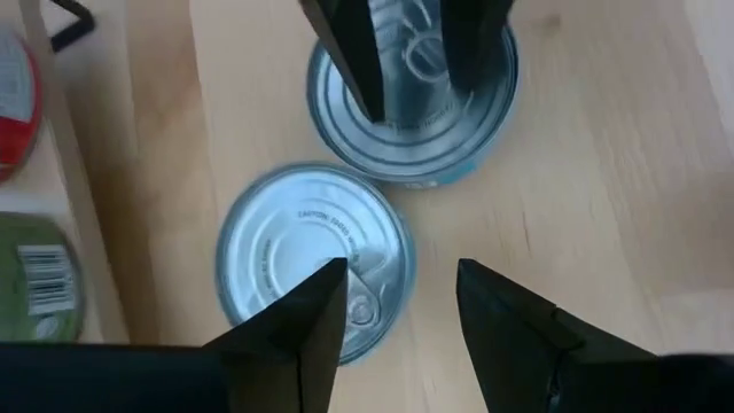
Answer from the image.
Which lies at a shorter distance from the camera: the surface at (x=335, y=318) or the surface at (x=549, y=363)? -> surface at (x=549, y=363)
If I'm looking through this camera, how far away is the surface at (x=524, y=301), in centimeters? -> 7.6
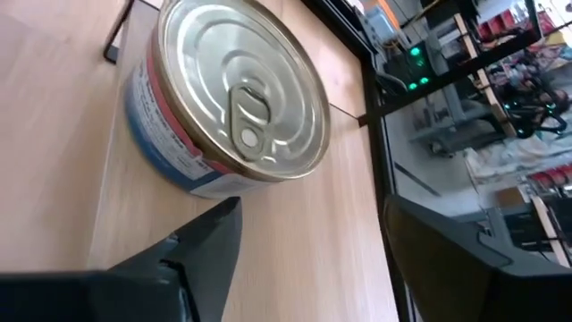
Which lies at a shorter distance from the camera: the surface at (x=487, y=14) or the surface at (x=105, y=116)? -> surface at (x=105, y=116)
If I'm looking through this camera, how far away is the surface at (x=294, y=250), in centimeters? -> 15.8
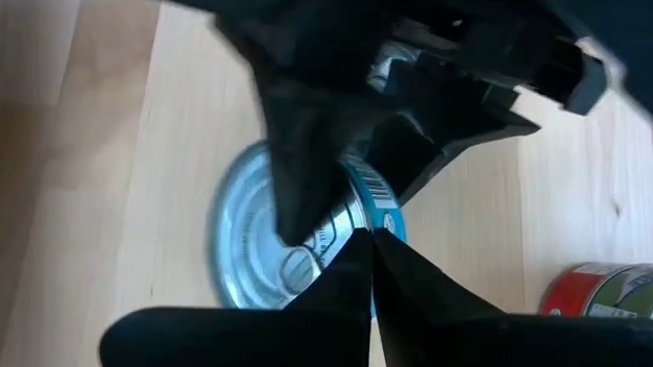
Which lies at a shorter distance from the camera: the surface at (x=178, y=131) or the surface at (x=273, y=213)? -> surface at (x=273, y=213)
If I'm looking through this camera, how far away is the surface at (x=38, y=218), in centimeters? -> 18.0
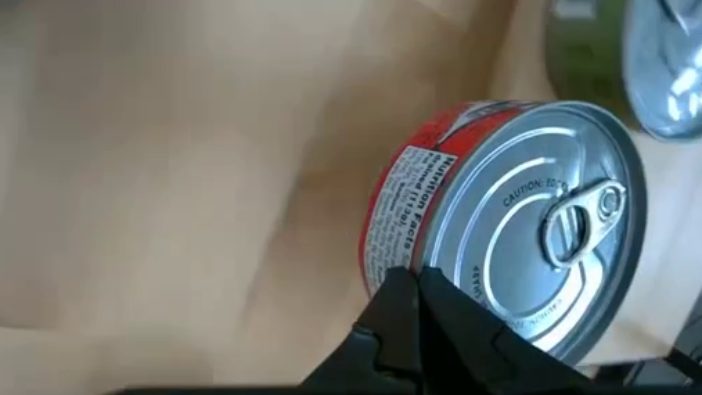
Which lies at a shorter distance from the camera: the surface at (x=40, y=154) or the surface at (x=569, y=286)? -> surface at (x=569, y=286)
If I'm looking through this camera, how far away is the surface at (x=515, y=40), in centimeters? -> 16.4
